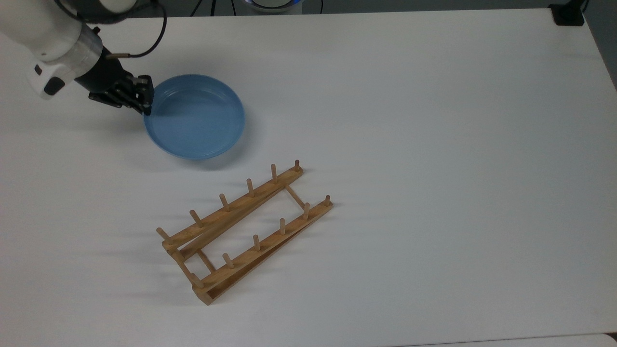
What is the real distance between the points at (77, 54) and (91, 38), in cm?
3.6
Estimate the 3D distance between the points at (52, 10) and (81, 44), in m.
0.062
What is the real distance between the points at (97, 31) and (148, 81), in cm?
11.4
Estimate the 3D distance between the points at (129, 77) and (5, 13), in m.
0.218
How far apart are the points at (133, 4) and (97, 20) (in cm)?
5.4
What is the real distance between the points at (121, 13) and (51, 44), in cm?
12.3
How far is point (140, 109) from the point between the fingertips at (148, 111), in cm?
2.1
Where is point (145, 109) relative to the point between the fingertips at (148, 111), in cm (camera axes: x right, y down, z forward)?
0.3, 0.1, -2.6
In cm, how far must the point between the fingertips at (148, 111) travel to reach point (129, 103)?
5.1
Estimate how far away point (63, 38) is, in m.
0.627
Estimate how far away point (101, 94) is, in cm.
80.2
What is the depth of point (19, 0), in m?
0.559
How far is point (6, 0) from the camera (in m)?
0.550
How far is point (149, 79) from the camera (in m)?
0.775
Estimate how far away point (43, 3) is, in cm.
58.7
